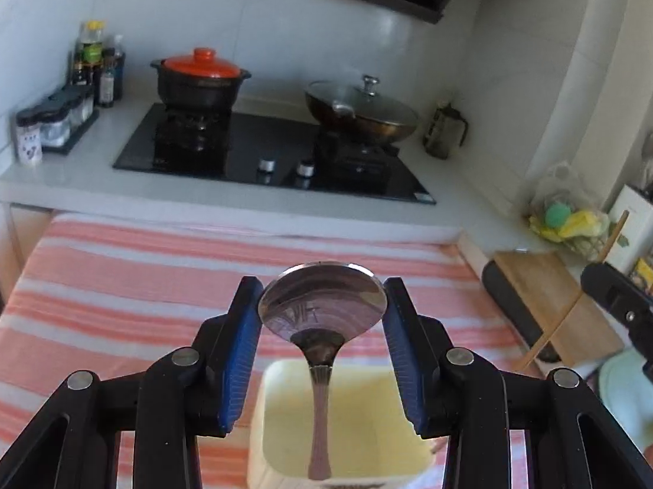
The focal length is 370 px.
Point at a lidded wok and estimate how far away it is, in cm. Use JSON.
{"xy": [361, 108], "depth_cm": 84.1}
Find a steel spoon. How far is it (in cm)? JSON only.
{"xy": [321, 324], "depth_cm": 10.2}
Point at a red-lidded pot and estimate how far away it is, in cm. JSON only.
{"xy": [201, 78], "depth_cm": 75.1}
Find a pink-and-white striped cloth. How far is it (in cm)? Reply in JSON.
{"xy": [145, 287], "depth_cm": 50.3}
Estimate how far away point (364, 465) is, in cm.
32.3
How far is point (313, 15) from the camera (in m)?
1.050
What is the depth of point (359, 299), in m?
0.104
